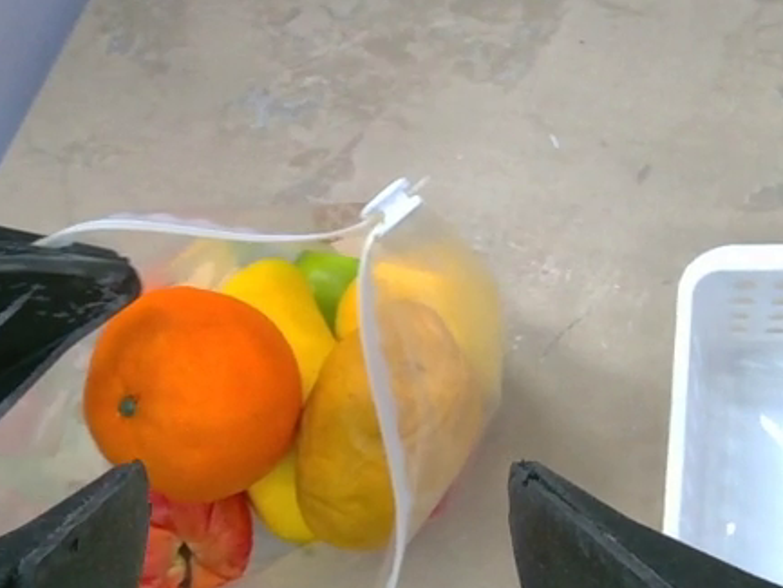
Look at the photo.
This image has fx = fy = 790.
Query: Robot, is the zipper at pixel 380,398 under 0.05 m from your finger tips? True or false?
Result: false
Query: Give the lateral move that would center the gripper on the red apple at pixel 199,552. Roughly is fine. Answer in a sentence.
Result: The lateral shift required before the jaws line up with the red apple at pixel 199,552 is 5 cm to the left.
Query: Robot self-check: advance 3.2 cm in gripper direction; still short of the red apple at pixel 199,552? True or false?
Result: true
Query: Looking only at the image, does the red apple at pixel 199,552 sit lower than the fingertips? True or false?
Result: True.
